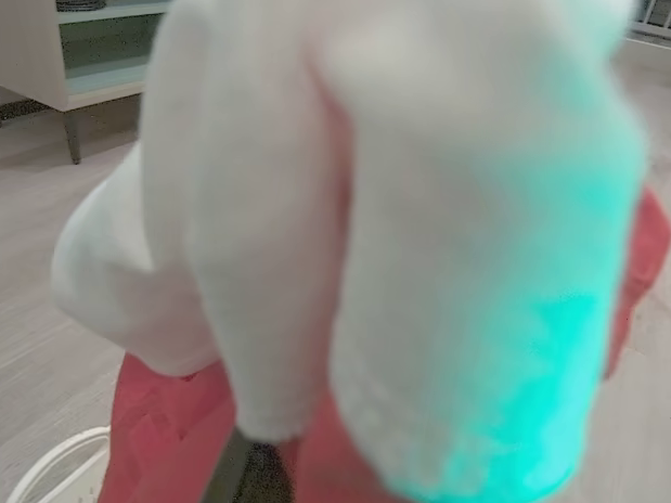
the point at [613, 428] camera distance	0.84 m
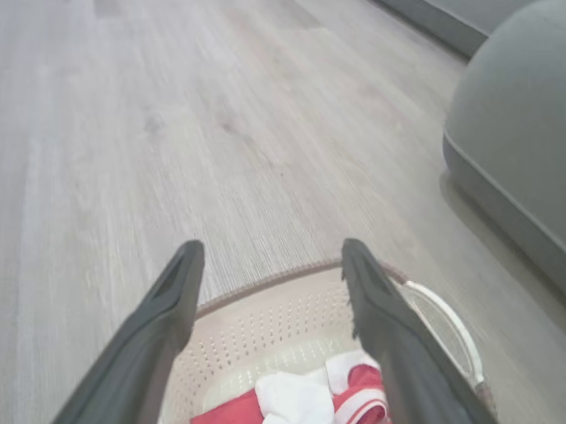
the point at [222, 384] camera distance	0.44 m
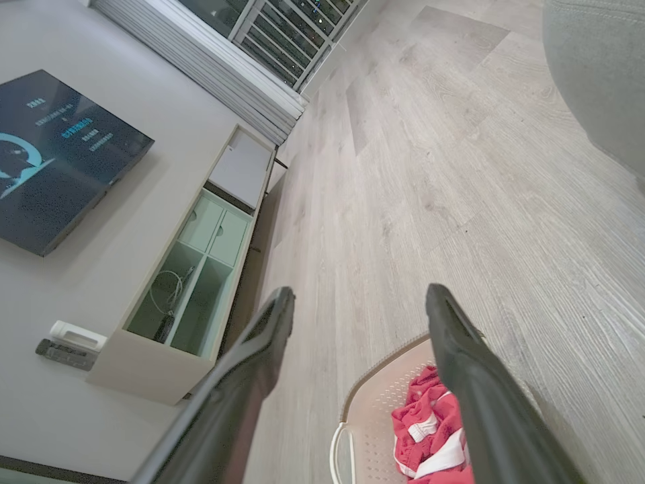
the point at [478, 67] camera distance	1.12 m
